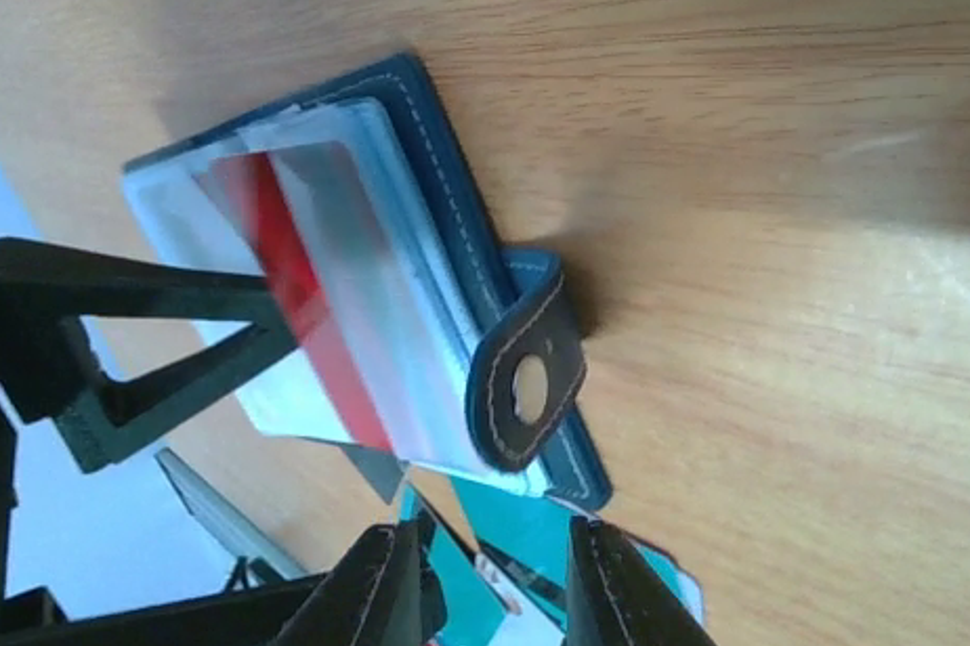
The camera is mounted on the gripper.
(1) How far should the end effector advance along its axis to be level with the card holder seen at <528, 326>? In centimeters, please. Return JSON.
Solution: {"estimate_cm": 5}
